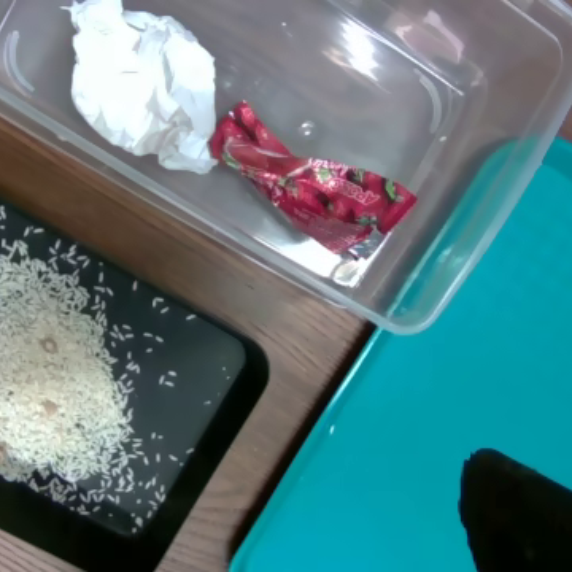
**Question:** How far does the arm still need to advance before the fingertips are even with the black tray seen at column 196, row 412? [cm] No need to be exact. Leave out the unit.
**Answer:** 22

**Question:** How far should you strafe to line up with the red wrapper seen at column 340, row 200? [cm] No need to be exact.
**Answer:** right 7

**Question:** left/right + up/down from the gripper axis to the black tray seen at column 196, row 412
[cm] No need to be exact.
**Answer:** left 2; down 17

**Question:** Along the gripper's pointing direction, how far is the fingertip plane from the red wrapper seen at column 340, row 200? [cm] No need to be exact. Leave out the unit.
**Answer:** 23

